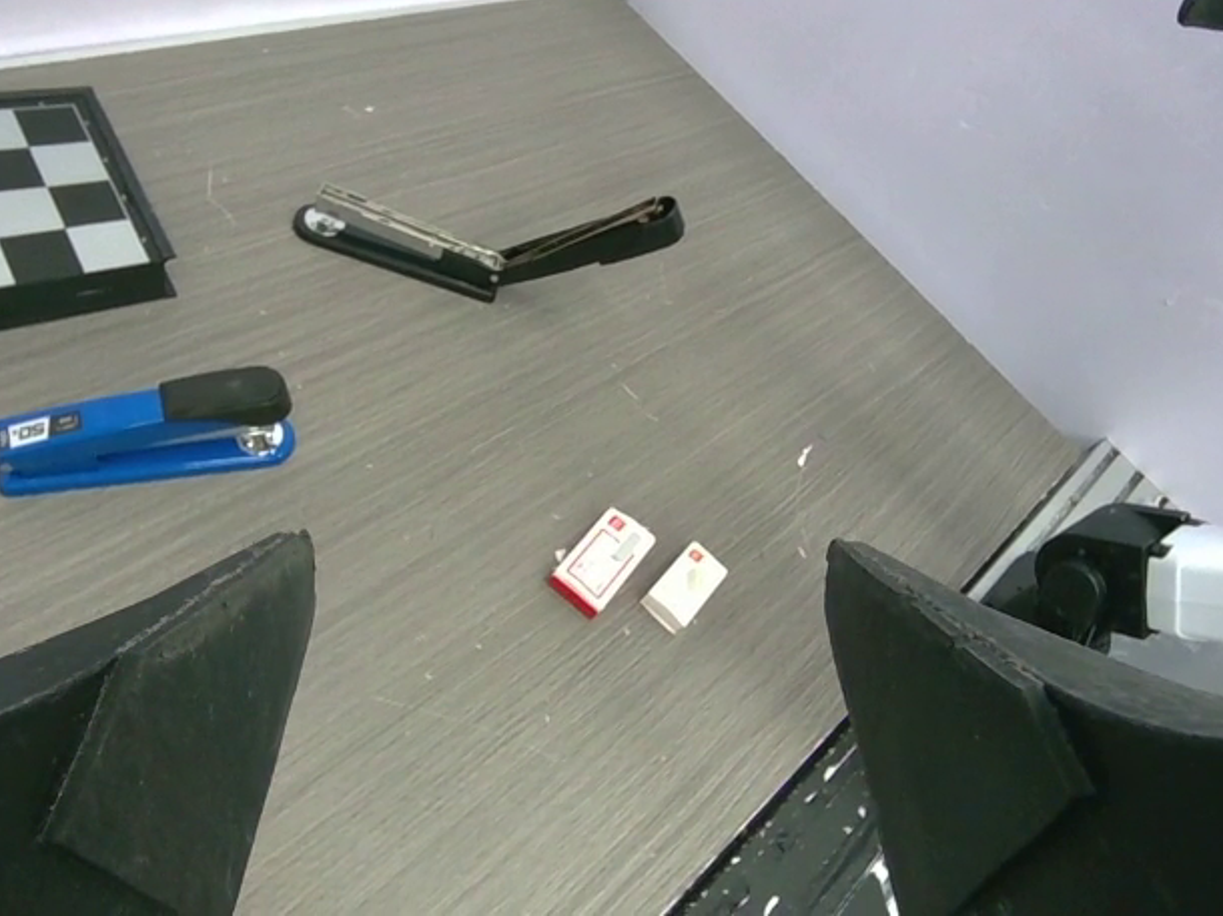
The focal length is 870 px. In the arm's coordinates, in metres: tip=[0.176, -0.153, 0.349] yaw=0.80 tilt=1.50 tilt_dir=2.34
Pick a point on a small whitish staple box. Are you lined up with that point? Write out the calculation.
Small whitish staple box: pixel (696, 574)
Going straight down, the gripper lands at: (333, 874)
Gap right in the picture ≈ 0.197 m
Gap up in the picture ≈ 0.183 m
Picture right, in the arm's axes = (cos(yaw), sin(yaw)) = (cos(0.80), sin(0.80)) = (0.697, 0.717)
Picture up, in the arm's axes = (-sin(yaw), cos(yaw)) = (-0.717, 0.697)
Move = gap right × picture right + gap up × picture up = 0.197 × (0.697, 0.717) + 0.183 × (-0.717, 0.697) = (0.006, 0.269) m
New position = tip + move = (0.176, -0.153) + (0.006, 0.269) = (0.182, 0.116) m
Length of the move = √(0.006² + 0.269²) = 0.269 m
Lined up (within 0.02 m)? 0.269 ≥ 0.02, so no
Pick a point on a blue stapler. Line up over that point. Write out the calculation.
Blue stapler: pixel (201, 425)
Going straight down, the gripper lands at: (333, 874)
Gap right in the picture ≈ -0.109 m
Gap up in the picture ≈ 0.207 m
Picture right, in the arm's axes = (cos(yaw), sin(yaw)) = (cos(0.80), sin(0.80)) = (0.697, 0.717)
Picture up, in the arm's axes = (-sin(yaw), cos(yaw)) = (-0.717, 0.697)
Move = gap right × picture right + gap up × picture up = -0.109 × (0.697, 0.717) + 0.207 × (-0.717, 0.697) = (-0.224, 0.066) m
New position = tip + move = (0.176, -0.153) + (-0.224, 0.066) = (-0.048, -0.087) m
Length of the move = √((-0.224)² + 0.066²) = 0.234 m
Lined up to begin with (within 0.02 m)? 0.234 ≥ 0.02, so no
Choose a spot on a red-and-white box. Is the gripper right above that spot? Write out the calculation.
Red-and-white box: pixel (590, 574)
Going straight down, the gripper lands at: (333, 874)
Gap right in the picture ≈ 0.126 m
Gap up in the picture ≈ 0.172 m
Picture right, in the arm's axes = (cos(yaw), sin(yaw)) = (cos(0.80), sin(0.80)) = (0.697, 0.717)
Picture up, in the arm's axes = (-sin(yaw), cos(yaw)) = (-0.717, 0.697)
Move = gap right × picture right + gap up × picture up = 0.126 × (0.697, 0.717) + 0.172 × (-0.717, 0.697) = (-0.036, 0.210) m
New position = tip + move = (0.176, -0.153) + (-0.036, 0.210) = (0.140, 0.057) m
Length of the move = √((-0.036)² + 0.210²) = 0.213 m
Lined up (within 0.02 m)? 0.213 ≥ 0.02, so no
